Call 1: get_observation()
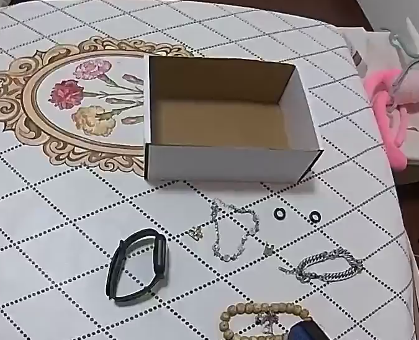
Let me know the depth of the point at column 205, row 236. 15.4 inches.
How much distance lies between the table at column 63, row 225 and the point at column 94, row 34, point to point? 11.5 inches.
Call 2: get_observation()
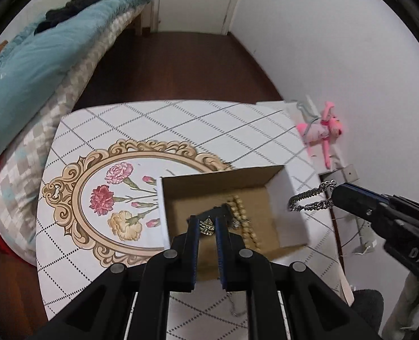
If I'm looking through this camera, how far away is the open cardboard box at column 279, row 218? 10.0 inches.
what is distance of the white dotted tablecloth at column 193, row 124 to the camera 12.9 inches.
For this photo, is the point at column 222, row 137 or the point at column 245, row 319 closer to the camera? The point at column 245, row 319.
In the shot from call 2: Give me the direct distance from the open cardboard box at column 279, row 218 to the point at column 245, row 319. 6.8 inches.
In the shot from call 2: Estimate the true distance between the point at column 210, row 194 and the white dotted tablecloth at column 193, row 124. 5.7 inches.
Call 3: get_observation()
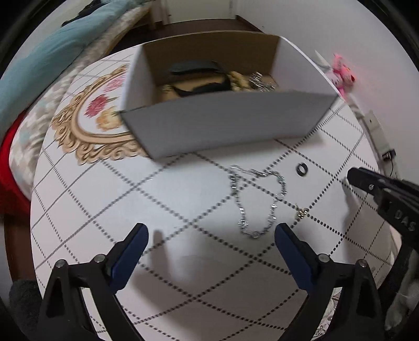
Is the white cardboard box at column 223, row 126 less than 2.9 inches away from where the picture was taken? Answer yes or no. No.
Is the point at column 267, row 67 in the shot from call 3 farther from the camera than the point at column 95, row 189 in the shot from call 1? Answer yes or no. No.
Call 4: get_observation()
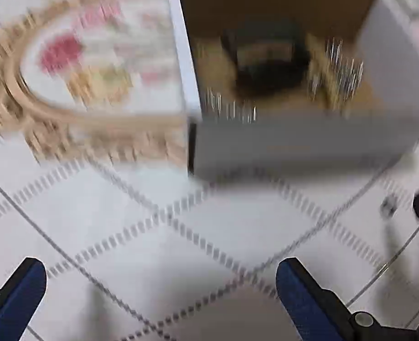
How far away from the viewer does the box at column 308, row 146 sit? 6.1 inches.
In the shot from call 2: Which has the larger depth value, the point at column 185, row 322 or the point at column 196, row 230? The point at column 185, row 322.
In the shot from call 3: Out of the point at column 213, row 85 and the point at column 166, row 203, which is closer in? The point at column 166, row 203.
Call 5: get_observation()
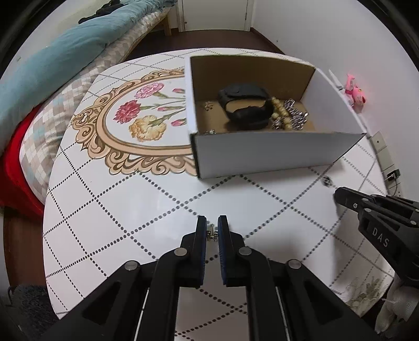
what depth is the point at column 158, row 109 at 7.9 inches.
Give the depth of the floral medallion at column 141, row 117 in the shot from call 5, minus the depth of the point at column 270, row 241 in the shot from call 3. 2.7 inches.
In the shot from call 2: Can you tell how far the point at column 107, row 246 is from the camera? 7.9 inches.
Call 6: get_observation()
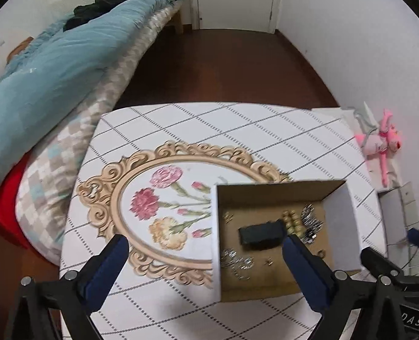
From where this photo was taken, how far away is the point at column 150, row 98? 40.6 inches.
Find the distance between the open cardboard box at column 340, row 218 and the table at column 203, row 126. 10.5 inches.
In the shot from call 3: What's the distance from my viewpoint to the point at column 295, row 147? 6.2 inches.
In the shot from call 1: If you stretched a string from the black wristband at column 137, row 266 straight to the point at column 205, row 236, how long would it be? 3.0 inches.
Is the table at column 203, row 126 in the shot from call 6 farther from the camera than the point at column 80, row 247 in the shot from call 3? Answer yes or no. Yes.
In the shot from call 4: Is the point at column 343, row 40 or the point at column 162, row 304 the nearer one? The point at column 162, row 304.
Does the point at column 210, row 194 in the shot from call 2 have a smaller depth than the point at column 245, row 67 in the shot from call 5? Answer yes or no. No.
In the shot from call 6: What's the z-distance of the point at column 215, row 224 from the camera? 6.8 inches.
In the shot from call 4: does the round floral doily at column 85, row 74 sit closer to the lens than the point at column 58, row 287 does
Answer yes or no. No.
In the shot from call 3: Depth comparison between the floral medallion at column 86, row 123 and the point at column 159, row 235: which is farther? The floral medallion at column 86, row 123.
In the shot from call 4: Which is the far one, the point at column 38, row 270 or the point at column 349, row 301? The point at column 349, row 301.
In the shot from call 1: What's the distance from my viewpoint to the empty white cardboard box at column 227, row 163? 15.2 inches.
